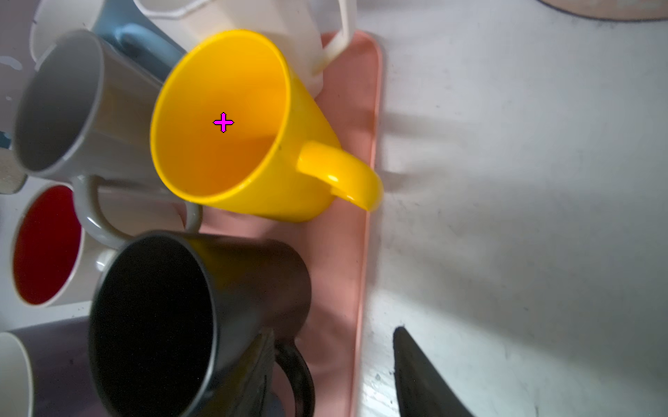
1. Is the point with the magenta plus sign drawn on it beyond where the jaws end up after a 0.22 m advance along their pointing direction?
Nope.
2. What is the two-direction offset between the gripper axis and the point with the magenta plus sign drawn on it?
Left 0.066 m / up 0.065 m.
